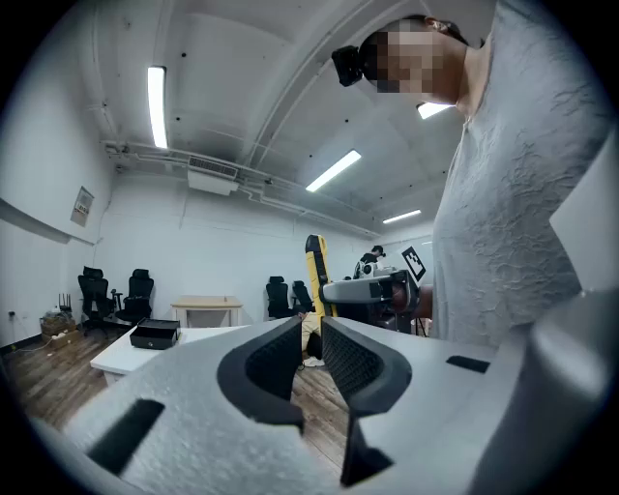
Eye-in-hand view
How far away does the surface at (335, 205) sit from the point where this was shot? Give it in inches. 180.1in
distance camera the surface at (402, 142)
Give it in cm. 224.7cm
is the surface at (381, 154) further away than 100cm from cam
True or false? true
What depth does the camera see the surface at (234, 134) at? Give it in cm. 192.8cm
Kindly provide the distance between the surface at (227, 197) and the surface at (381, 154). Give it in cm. 350.8cm
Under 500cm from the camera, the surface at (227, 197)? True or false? true
